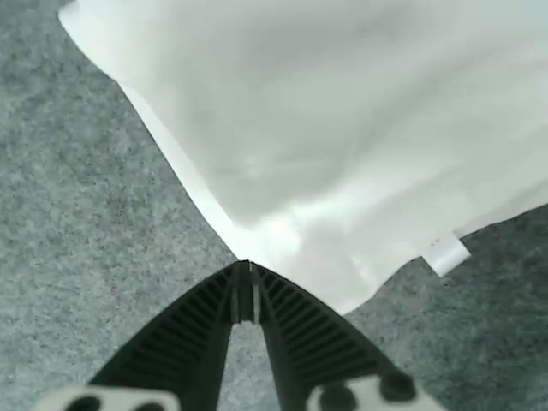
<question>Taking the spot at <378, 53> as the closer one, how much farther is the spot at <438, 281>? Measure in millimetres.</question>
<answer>Looks like 39mm.</answer>
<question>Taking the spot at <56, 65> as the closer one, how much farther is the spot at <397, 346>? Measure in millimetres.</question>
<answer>Looks like 55mm.</answer>
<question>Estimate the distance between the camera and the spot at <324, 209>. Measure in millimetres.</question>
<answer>Close to 148mm.</answer>
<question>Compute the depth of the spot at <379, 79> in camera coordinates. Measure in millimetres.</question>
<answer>Depth: 128mm.</answer>
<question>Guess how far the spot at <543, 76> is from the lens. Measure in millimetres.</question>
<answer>Approximately 129mm.</answer>
